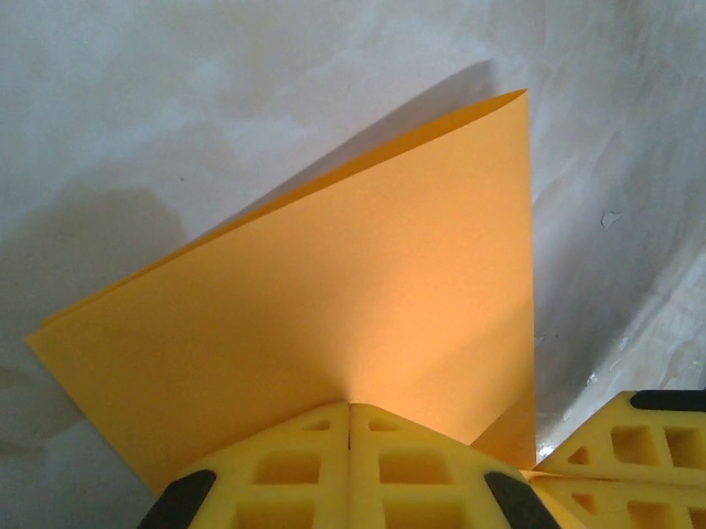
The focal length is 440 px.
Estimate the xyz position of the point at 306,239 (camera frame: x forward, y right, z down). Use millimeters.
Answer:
(74, -7, -5)

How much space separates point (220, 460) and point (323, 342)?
2.7 cm

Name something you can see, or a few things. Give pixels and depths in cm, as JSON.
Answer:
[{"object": "paper", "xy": [332, 287], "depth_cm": 8.0}]

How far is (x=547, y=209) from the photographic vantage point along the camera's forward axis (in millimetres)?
124

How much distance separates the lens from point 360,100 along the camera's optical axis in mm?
76

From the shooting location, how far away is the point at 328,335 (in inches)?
3.26

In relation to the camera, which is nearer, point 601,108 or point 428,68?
point 428,68

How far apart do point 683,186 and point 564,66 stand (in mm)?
120

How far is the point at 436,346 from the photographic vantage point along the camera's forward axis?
4.08 inches

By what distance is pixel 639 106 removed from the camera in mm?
143

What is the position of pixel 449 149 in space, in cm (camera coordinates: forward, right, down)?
(8.8, 2.1, -2.4)

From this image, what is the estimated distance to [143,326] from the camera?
0.062 meters

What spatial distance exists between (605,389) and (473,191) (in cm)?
14.9

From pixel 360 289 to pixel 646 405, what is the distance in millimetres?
99

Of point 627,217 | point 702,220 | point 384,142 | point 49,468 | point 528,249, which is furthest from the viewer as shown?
point 702,220

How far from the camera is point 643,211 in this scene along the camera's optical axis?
16.8cm

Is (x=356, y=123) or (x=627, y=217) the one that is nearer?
(x=356, y=123)

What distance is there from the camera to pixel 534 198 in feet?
0.387
